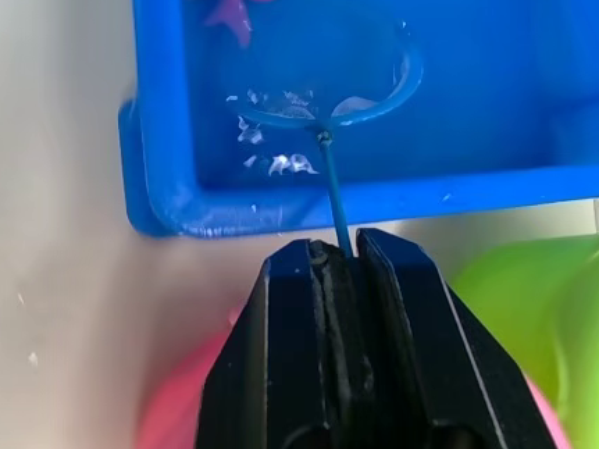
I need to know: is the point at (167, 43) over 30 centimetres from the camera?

Nope

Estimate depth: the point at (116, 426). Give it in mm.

185 millimetres

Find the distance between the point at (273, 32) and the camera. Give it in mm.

194 millimetres

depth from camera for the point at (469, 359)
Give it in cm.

6.1 centimetres

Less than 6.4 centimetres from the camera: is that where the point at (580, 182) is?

Nope

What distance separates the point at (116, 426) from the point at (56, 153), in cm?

9.4 centimetres

